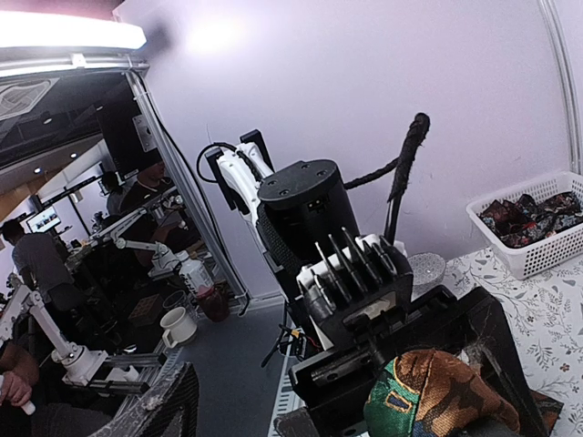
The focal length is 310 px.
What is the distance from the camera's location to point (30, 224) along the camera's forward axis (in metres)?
2.547

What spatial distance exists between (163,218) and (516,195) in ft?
3.439

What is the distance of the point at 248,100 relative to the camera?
686 millimetres

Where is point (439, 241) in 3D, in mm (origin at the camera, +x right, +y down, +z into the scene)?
(387, 67, 758)

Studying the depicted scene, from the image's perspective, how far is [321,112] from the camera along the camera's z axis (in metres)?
0.676

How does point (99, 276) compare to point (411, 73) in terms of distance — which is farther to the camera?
point (99, 276)

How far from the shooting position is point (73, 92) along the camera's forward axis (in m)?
3.441

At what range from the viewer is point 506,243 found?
0.563 meters

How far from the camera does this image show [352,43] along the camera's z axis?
1.972ft

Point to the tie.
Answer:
(436, 391)

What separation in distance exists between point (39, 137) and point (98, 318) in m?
3.221

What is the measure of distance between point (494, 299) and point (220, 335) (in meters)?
0.777

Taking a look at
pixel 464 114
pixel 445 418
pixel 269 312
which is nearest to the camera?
pixel 445 418

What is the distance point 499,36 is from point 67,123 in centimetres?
555.7

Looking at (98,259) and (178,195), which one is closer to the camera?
(178,195)

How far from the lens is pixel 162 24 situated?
626 mm

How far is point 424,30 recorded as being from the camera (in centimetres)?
56.0

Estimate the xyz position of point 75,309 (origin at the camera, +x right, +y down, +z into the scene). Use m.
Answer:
(-1.831, 0.780, 2.090)
